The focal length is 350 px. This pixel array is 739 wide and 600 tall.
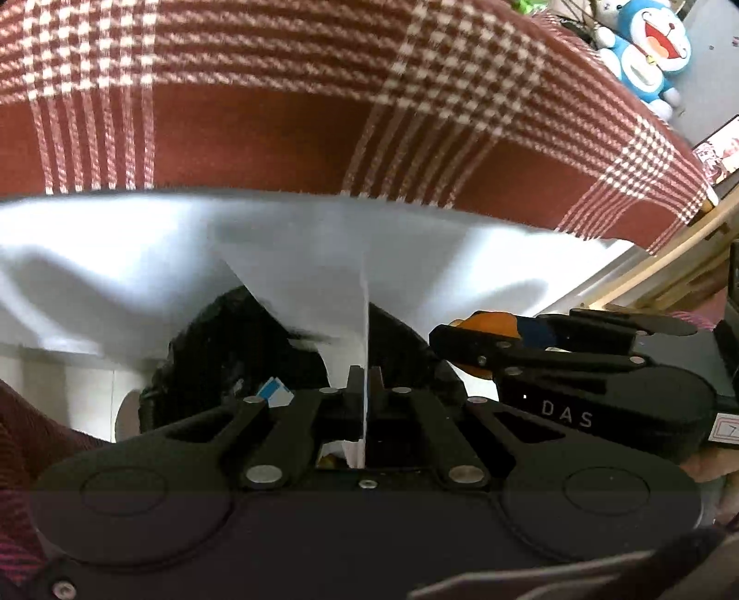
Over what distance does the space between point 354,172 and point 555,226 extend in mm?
201

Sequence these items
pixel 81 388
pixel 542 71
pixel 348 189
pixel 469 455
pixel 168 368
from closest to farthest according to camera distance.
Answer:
1. pixel 469 455
2. pixel 542 71
3. pixel 348 189
4. pixel 168 368
5. pixel 81 388

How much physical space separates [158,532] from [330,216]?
0.30 metres

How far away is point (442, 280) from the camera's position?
45.7 cm

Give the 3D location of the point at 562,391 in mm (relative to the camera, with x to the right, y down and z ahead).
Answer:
(70, 36, 106)

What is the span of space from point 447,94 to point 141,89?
0.17 m

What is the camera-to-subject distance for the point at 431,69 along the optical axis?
6.04 inches

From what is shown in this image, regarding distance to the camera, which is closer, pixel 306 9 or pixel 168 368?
pixel 306 9

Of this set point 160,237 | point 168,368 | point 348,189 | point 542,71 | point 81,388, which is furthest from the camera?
point 81,388

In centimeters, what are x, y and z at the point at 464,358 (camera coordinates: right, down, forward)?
(5.2, 3.7, 17.7)

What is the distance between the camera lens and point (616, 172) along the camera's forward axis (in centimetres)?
22.9

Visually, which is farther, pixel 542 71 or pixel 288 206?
pixel 288 206

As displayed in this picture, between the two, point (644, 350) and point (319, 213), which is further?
point (319, 213)

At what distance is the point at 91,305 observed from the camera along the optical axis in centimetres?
36.9

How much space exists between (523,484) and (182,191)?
0.30 metres

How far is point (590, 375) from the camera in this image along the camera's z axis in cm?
10.8

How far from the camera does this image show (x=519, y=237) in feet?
1.28

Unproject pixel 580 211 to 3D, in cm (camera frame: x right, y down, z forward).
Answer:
(20.0, -7.4, 27.2)

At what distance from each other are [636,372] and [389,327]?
0.24 m

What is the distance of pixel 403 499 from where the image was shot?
53 millimetres

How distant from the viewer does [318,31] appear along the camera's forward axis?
127mm

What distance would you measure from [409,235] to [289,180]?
18.0 cm

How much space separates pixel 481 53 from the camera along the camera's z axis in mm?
146
